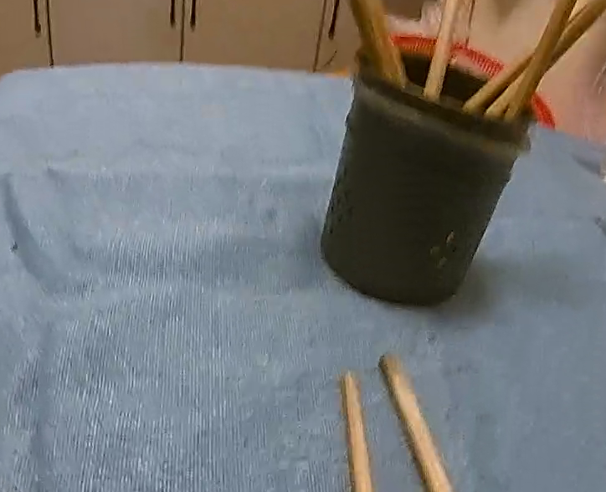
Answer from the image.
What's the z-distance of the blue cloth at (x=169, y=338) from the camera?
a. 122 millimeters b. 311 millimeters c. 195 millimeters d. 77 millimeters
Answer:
c.
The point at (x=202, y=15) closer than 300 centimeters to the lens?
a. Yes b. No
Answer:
a.
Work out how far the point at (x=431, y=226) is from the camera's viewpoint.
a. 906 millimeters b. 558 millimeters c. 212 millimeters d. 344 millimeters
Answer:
c.
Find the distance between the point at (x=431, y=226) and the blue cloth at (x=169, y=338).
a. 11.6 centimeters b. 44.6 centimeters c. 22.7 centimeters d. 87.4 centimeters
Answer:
a.
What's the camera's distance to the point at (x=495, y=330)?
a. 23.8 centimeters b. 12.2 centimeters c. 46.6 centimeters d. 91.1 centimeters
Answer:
a.
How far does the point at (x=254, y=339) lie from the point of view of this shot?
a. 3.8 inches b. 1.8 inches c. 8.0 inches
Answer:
c.
